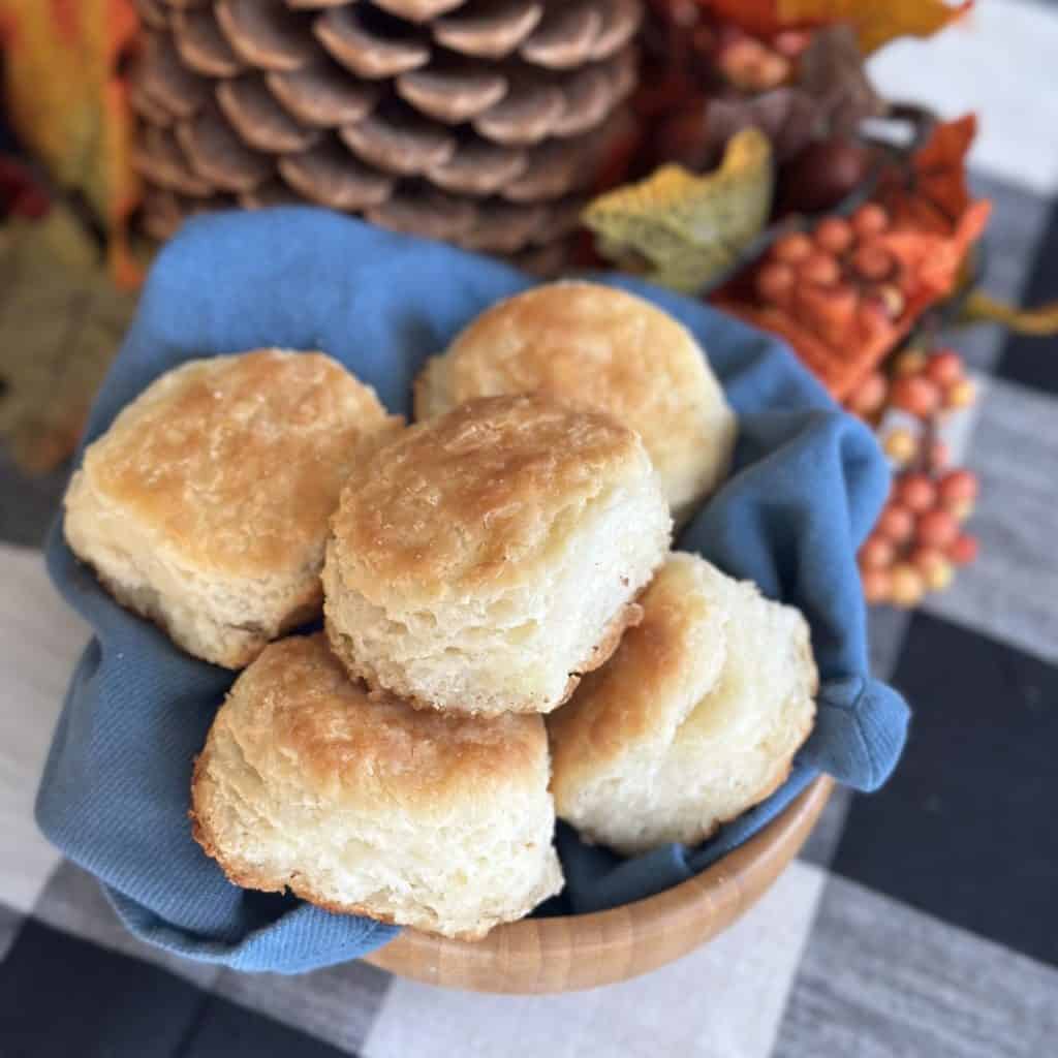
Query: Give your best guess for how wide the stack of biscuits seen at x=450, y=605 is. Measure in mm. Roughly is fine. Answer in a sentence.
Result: The width of the stack of biscuits seen at x=450, y=605 is 145 millimeters.
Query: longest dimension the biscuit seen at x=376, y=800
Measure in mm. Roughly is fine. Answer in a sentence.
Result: Measured end to end, the biscuit seen at x=376, y=800 is approximately 68 millimeters.
